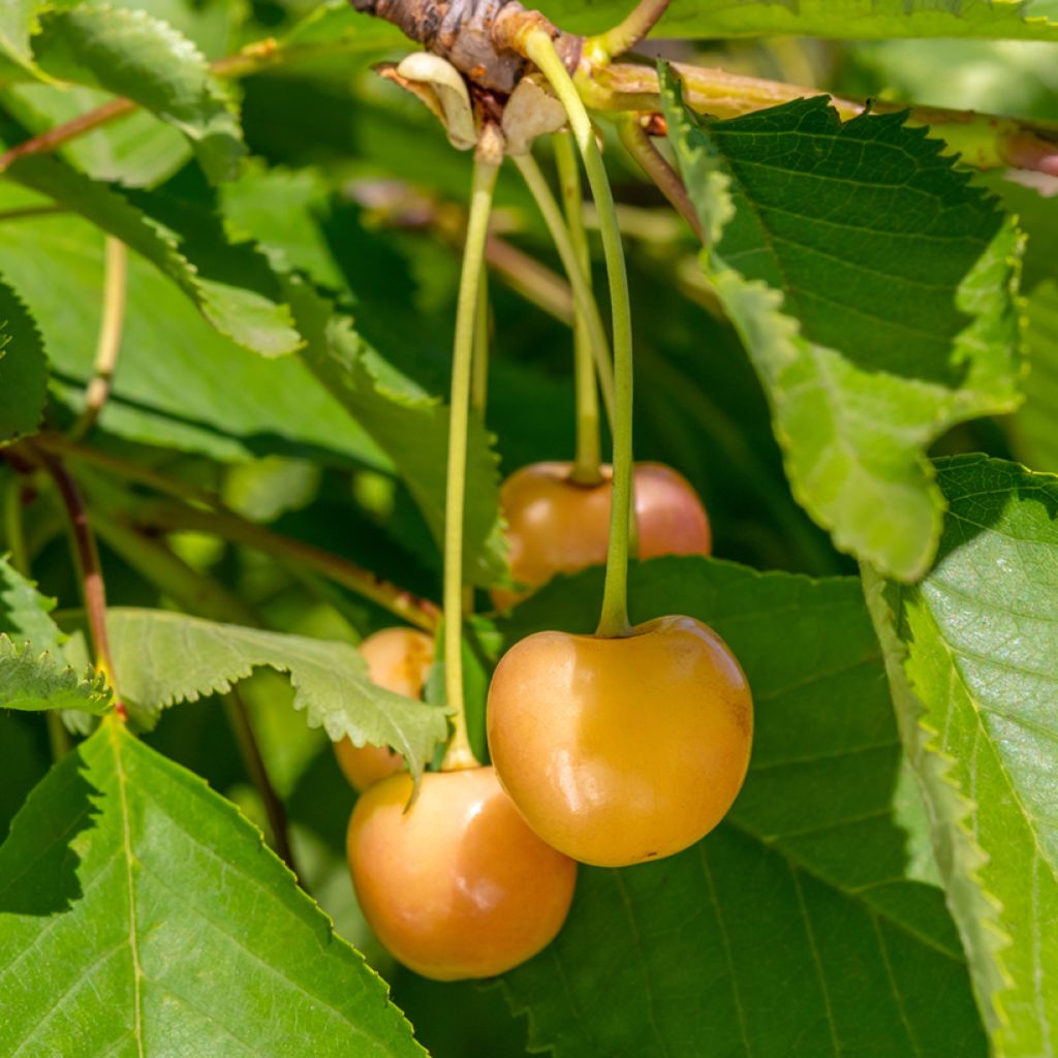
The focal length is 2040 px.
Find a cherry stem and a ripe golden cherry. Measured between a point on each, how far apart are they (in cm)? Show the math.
Cherry stem: at (458, 454), depth ≈ 18.7 cm
Ripe golden cherry: at (621, 738), depth ≈ 16.2 cm
Difference in the image plane ≈ 2.7 cm
Depth difference = 18.7 − 16.2 = 2.5 cm
Distance = √(difference in the image plane² + depth difference²) = √(2.7² + 2.5²) = 3.7 cm
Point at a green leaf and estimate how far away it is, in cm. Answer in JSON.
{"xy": [856, 304], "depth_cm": 15.2}
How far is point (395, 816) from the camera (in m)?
0.179
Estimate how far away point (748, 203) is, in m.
0.160
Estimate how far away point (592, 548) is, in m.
0.210
